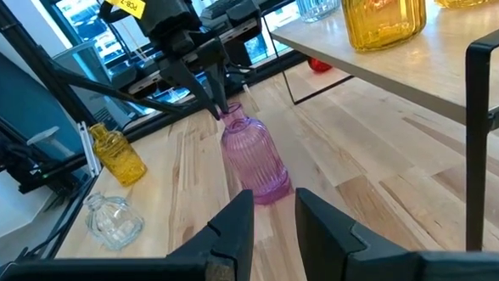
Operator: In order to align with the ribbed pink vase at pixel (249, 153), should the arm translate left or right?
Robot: Left.
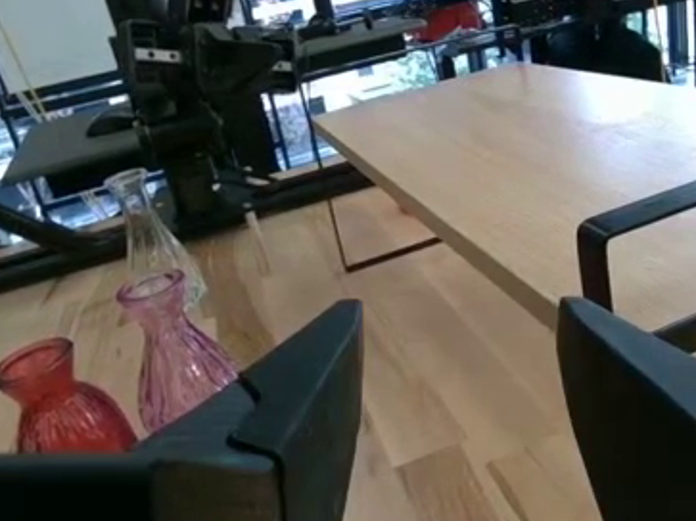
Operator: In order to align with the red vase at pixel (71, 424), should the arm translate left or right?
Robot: Left.
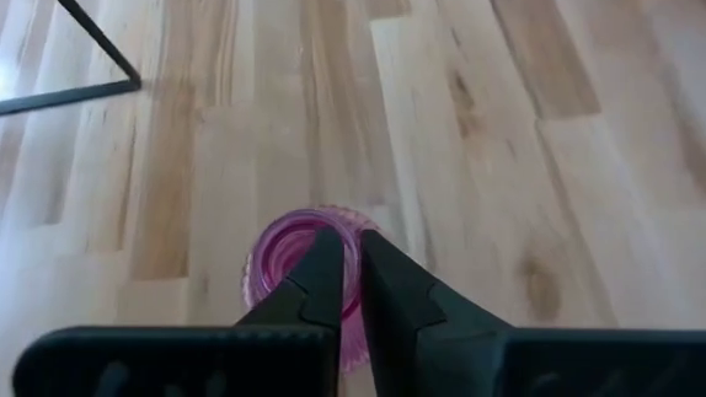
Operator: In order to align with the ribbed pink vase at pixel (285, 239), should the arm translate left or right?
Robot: Left.
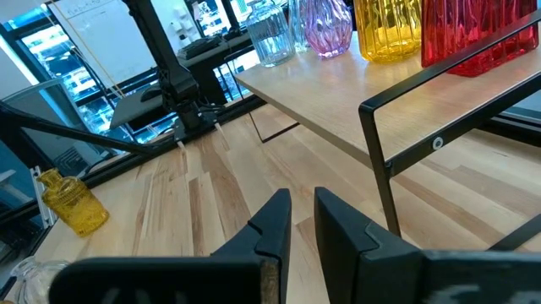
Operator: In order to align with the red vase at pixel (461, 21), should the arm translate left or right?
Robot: Right.
